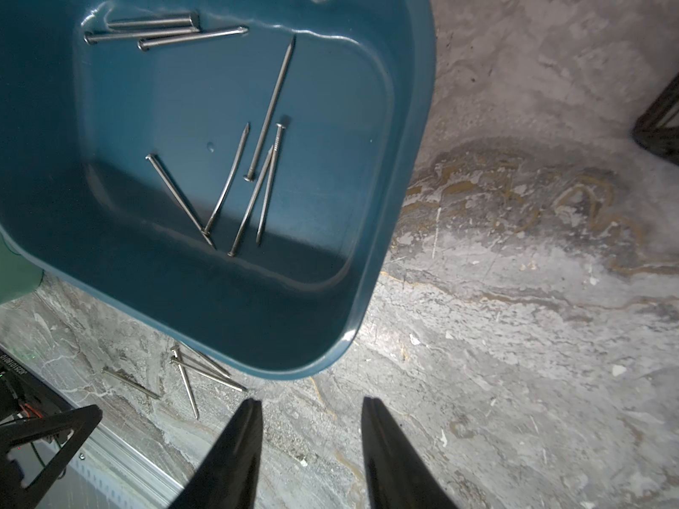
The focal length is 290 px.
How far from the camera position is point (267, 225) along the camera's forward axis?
211mm

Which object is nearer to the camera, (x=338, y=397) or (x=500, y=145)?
(x=500, y=145)

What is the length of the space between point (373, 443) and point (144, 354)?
32.4 cm

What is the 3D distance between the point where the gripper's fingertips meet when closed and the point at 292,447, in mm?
244

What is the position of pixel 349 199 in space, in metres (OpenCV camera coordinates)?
(0.006, -0.035, 0.196)

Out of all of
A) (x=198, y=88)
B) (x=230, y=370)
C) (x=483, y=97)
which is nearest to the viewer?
(x=483, y=97)

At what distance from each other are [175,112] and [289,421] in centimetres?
27.7

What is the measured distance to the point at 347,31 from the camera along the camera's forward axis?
16.4 cm

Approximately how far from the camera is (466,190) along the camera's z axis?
0.19 meters

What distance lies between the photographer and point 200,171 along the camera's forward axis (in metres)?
0.21

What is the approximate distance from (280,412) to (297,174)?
0.726ft

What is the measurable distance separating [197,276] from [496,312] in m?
0.21

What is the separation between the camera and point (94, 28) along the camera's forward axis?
20.1 cm

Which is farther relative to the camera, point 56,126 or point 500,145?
point 56,126

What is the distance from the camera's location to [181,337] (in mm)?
169

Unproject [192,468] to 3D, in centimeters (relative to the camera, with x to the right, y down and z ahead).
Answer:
(-18.2, 24.6, 34.1)

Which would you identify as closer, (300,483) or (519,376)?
(519,376)

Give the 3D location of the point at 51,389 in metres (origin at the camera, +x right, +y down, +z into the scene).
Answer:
(-0.409, 0.179, 0.375)

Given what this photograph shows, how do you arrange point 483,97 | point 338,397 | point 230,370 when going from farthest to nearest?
point 230,370
point 338,397
point 483,97

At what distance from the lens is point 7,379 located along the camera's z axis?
0.35 metres

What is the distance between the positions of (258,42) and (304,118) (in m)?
0.05

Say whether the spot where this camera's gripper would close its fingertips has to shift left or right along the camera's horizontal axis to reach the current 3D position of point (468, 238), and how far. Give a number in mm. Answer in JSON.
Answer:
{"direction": "right", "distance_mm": 91}

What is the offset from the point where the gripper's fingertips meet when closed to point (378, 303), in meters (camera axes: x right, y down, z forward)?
(0.035, -0.015, 0.128)

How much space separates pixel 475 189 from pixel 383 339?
0.403 feet

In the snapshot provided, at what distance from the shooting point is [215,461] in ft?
0.21

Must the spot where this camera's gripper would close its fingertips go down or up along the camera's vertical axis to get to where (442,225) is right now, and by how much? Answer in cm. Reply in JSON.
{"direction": "up", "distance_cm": 6.8}

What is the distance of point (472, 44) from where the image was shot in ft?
0.54
